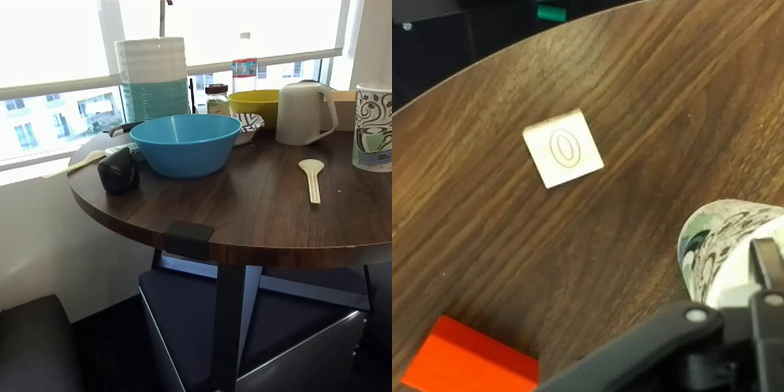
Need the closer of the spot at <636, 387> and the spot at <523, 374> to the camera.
The spot at <636, 387>.
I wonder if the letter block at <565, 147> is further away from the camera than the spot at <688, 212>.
No.
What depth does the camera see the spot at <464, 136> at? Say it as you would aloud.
Thirty-one centimetres.
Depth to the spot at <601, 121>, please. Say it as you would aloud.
Thirty-one centimetres.
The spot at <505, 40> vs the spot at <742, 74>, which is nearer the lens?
The spot at <742, 74>.
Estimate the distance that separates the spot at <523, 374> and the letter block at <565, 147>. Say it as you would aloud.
Twelve centimetres.
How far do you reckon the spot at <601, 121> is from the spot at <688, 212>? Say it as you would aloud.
Seven centimetres.
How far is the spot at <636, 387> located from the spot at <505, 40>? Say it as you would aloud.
One hundred twenty-three centimetres.
